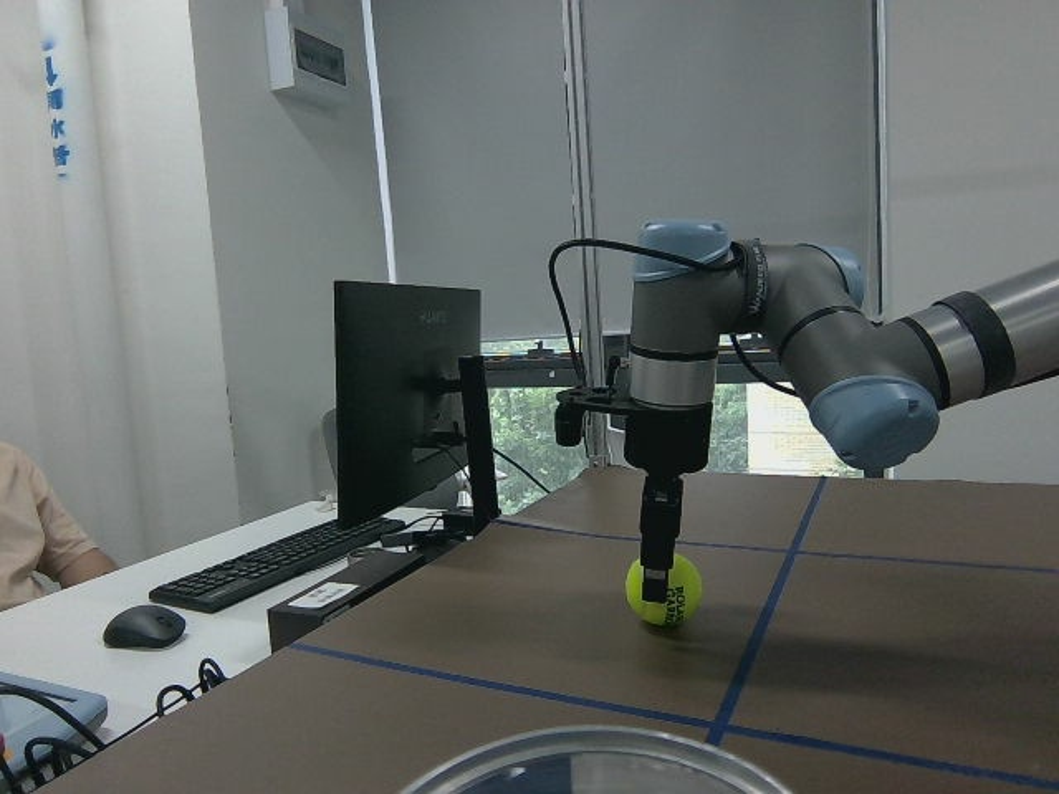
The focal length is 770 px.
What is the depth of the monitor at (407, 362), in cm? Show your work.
Actual size ≈ 31.6 cm
Edge pixels: (407, 285), (407, 502)
Size in pixels = 502 - 285 = 217 px
Depth = focal length * actual size / size in pixels = 770 * 31.6 / 217 = 112.1 cm
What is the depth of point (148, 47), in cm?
214.2
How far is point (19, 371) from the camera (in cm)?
227.3
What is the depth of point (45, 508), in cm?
155.0
